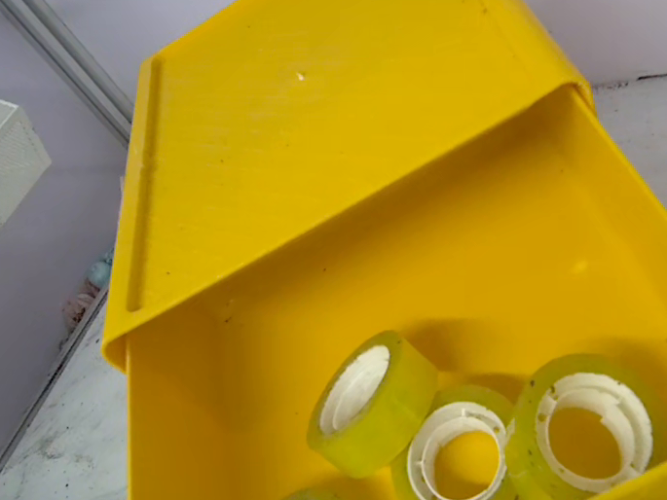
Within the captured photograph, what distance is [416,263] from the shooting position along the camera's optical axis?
11.28 inches

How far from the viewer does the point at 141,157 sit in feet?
1.062

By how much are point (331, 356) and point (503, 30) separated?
5.37 inches

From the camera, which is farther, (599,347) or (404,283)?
(404,283)

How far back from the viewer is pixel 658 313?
0.214 m

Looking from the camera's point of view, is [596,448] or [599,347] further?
[599,347]

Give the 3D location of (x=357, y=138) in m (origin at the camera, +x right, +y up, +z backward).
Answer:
(0.011, 0.037, -0.250)

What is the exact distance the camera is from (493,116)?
0.694 feet

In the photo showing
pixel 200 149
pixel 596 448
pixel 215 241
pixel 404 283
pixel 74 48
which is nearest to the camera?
pixel 596 448

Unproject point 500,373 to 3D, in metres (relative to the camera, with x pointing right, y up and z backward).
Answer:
(0.063, -0.043, -0.234)

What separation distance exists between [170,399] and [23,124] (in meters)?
0.438

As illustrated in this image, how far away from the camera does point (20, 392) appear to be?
0.763 meters

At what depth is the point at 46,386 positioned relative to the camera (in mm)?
742

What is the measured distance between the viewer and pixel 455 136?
0.219 meters

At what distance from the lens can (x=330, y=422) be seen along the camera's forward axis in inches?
9.33

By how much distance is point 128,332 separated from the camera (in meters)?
0.251

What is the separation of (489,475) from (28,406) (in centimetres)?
67.7

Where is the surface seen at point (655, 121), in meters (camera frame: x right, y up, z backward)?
(0.251, 0.093, -0.488)

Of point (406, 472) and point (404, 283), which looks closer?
point (406, 472)

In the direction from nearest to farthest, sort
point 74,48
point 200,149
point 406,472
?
1. point 406,472
2. point 200,149
3. point 74,48

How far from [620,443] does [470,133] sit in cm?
10.2

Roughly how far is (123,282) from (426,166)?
0.124 m

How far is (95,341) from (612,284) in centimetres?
58.6
